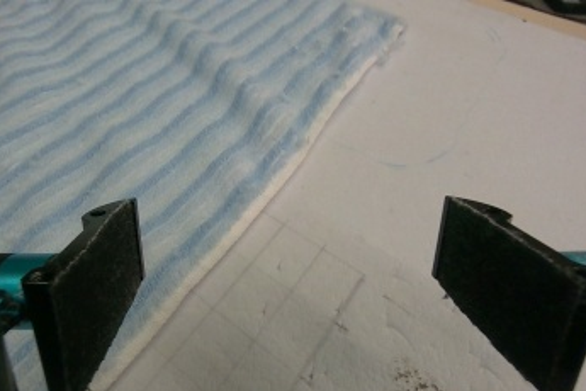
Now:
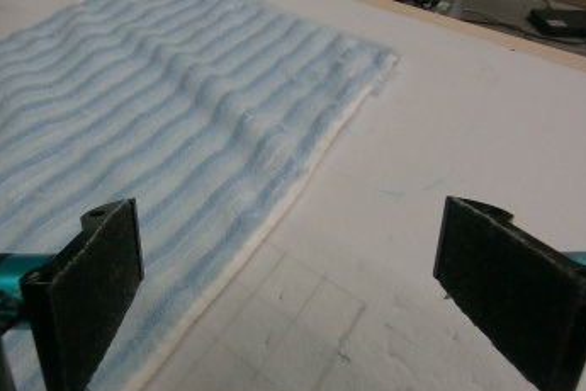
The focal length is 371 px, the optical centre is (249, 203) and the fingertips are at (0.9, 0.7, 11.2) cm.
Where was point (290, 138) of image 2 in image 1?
[291, 108]
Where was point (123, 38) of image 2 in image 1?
[120, 4]
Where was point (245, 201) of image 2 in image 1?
[244, 171]
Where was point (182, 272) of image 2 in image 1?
[179, 242]
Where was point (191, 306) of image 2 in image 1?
[187, 276]
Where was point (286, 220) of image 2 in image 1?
[285, 190]
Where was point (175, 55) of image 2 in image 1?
[174, 22]
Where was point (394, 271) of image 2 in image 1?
[394, 243]
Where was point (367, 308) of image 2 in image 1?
[366, 279]
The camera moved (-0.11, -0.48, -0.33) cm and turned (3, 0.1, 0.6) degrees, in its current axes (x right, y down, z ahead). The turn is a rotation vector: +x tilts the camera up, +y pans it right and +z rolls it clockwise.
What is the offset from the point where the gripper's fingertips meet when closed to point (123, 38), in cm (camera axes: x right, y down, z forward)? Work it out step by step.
Same point in image 1: (120, 4)
Lens distortion: small
Corrected for the turn = (120, 4) rotated by (-3, -0.1, -0.6) degrees = (121, 30)
Parallax in y = 30 - 38 = -8 px, too small to triangulate
Depth by eye: about 28.2 cm
Right of the camera: about -9.7 cm
Down from the camera: about -12.7 cm
From the fingertips = (right, down, depth) - fingertips = (-9.7, -12.7, 28.2) - (0.9, 0.7, 11.2) = (-10.6, -13.4, 17.0) cm
Would closing now pinch that exact spot? no
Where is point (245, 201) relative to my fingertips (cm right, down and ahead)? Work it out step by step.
Same point in image 1: (244, 171)
Lens distortion: small
Corrected for the turn = (244, 171) rotated by (-3, -0.1, -0.6) degrees = (243, 191)
Parallax in y = 191 - 201 = -10 px
Pixels from centre = 191 - 203 = -12 px
Depth = (focal length * move down - pixels from centre * move ahead) / parallax = (371 * (-0.48) - (-12) * (-0.33)) / (-10) = (-178.08 - 3.96) / (-10) = -182.04 / (-10) = 18.2 cm
Right of the camera = (x - centre x) * depth / focal length = (245 - 249) * 18.2 / 371 = -0.2 cm
Down from the camera = (y - centre y) * depth / focal length = (201 - 203) * 18.2 / 371 = -0.1 cm
From the fingertips = (right, down, depth) - fingertips = (-0.2, -0.1, 18.2) - (0.9, 0.7, 11.2) = (-1.1, -0.8, 7.0) cm
Would closing now pinch that exact spot? no
